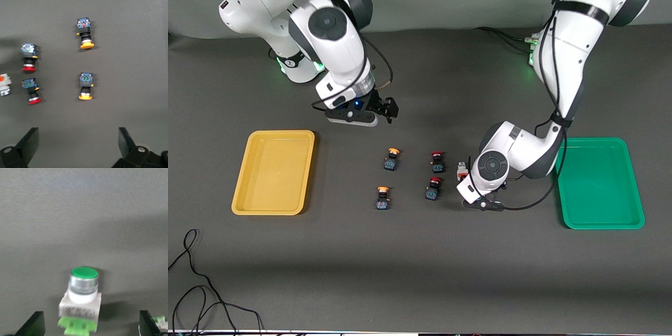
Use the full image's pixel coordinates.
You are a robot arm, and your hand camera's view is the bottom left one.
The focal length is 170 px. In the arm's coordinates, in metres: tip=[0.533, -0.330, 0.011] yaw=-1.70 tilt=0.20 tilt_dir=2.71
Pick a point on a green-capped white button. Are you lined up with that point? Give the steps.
Green-capped white button: pixel (82, 297)
Where the gripper would land: (92, 321)
Error right in the image ≈ -0.008 m
Error up in the image ≈ 0.029 m
Image right, in the arm's axes = (cos(yaw), sin(yaw)) = (cos(-1.70), sin(-1.70)) = (-0.129, -0.992)
Image up, in the arm's axes = (-sin(yaw), cos(yaw)) = (0.992, -0.129)
Move = error right × image right + error up × image up = -0.008 × (-0.129, -0.992) + 0.029 × (0.992, -0.129) = (0.030, 0.004) m
New position = tip + move = (0.533, -0.330) + (0.030, 0.004) = (0.563, -0.326) m
Length of the move = √(0.030² + 0.004²) = 0.030 m
Lined up (within 0.02 m)? 0.030 ≥ 0.02, so no
